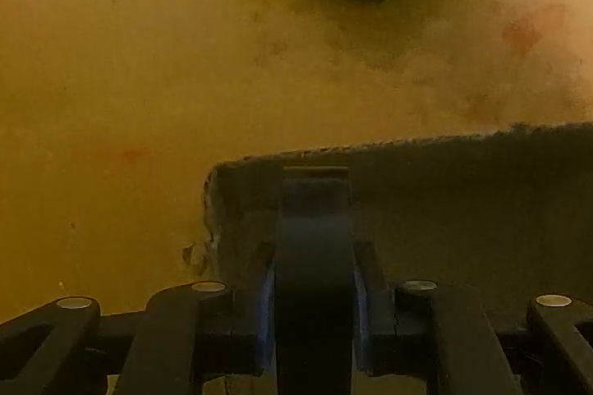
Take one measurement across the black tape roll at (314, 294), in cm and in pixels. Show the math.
Actual span ≈ 1.5 cm
Edges: (272, 292), (352, 293)
Span in pixels = √((352 − 272)² + (293 − 292)²) = 80 px
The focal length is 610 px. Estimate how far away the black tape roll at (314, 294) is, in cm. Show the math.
Depth = focal length × actual span ÷ span in pixels = 610 × 1.5 ÷ 80 = 11.4 cm
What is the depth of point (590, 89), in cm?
31.2
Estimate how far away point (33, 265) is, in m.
0.24
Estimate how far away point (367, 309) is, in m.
0.10
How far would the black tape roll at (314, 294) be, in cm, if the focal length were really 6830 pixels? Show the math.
Depth = focal length × actual span ÷ span in pixels = 6830 × 1.5 ÷ 80 = 128.1 cm
